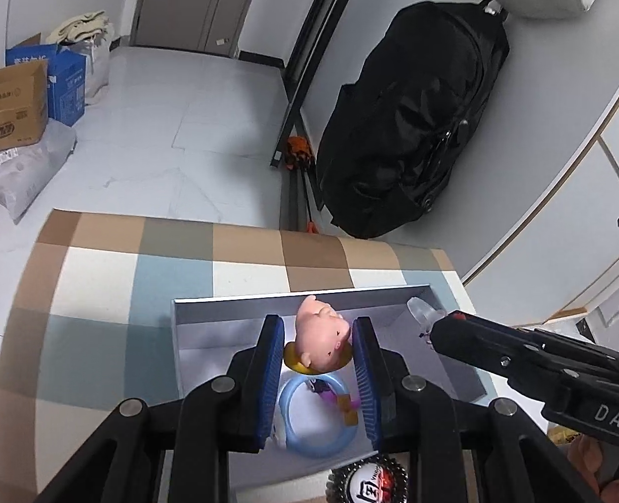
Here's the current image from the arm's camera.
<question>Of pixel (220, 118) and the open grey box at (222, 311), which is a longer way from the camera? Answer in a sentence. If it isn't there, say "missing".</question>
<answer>Pixel (220, 118) is further.</answer>
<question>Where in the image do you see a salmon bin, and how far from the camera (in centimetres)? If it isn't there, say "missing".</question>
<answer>missing</answer>
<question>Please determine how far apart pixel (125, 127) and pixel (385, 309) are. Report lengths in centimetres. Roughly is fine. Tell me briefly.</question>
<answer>Just about 122 centimeters.</answer>
